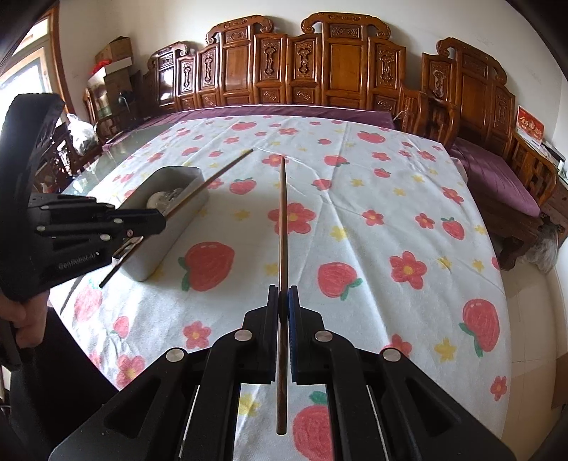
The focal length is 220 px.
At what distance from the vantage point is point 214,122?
2.250 ft

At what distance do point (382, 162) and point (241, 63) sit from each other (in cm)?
128.4

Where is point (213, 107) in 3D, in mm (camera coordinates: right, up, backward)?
(-481, 919, -1275)

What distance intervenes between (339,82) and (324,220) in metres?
1.14

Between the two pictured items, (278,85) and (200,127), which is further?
(278,85)

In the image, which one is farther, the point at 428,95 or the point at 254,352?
the point at 428,95

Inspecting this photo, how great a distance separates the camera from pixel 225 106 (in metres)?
1.26

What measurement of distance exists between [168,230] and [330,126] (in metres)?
0.52

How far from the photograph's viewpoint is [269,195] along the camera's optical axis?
361 mm

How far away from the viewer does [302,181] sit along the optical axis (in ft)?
1.25

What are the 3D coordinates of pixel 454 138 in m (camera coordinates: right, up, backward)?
(0.603, 0.356, -0.529)

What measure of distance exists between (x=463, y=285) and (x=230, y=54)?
166.7cm

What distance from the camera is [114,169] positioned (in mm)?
546

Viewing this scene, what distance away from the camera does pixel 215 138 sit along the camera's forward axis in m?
0.56

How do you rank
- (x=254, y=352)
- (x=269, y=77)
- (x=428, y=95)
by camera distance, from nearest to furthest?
(x=254, y=352) → (x=428, y=95) → (x=269, y=77)

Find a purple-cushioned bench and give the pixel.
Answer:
(497,170)

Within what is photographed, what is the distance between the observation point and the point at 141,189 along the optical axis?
337 mm

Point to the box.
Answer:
(167, 227)

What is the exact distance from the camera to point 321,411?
154 millimetres
